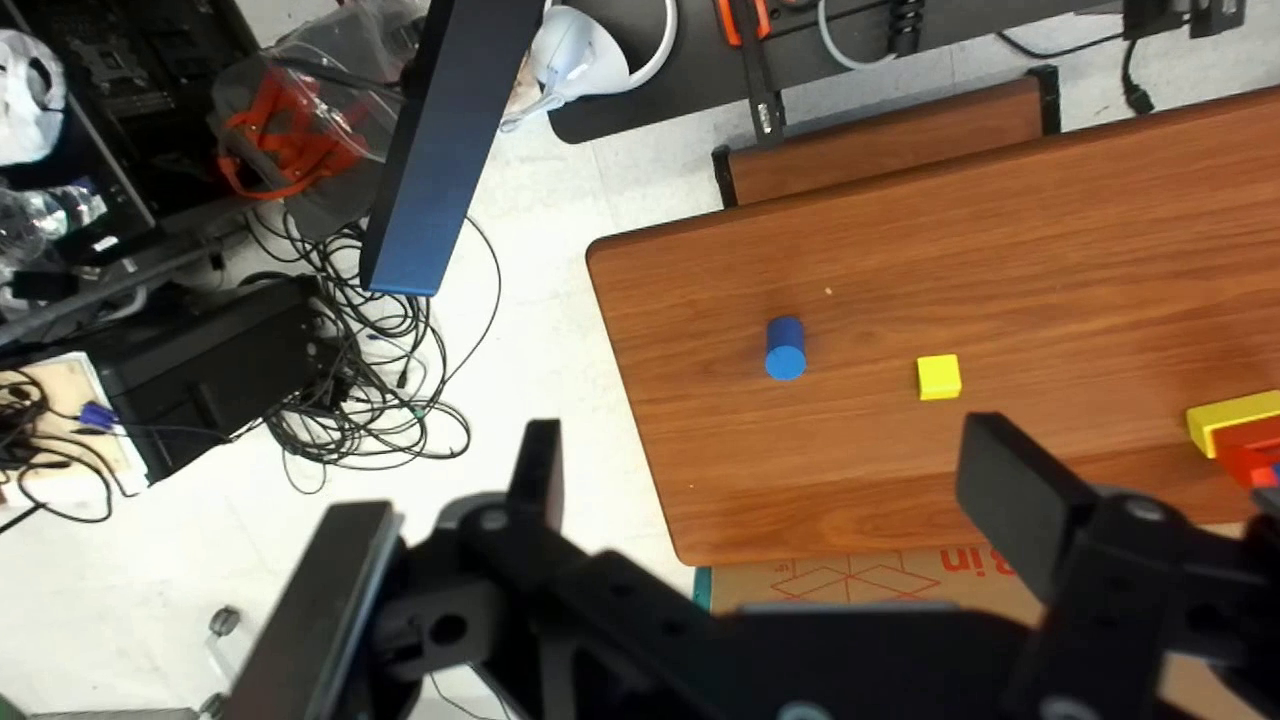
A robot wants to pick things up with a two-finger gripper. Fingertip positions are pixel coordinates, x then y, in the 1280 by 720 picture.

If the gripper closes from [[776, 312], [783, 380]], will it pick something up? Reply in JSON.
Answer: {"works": true}

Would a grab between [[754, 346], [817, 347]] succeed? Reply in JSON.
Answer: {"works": true}

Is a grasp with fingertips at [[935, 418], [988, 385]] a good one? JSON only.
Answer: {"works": false, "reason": "misses"}

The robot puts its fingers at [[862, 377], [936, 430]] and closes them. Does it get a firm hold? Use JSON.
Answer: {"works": false, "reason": "misses"}

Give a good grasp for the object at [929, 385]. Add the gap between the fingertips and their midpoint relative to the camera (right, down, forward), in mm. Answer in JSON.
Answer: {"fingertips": [[904, 376], [968, 374]], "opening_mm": 50, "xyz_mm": [248, 12, 613]}

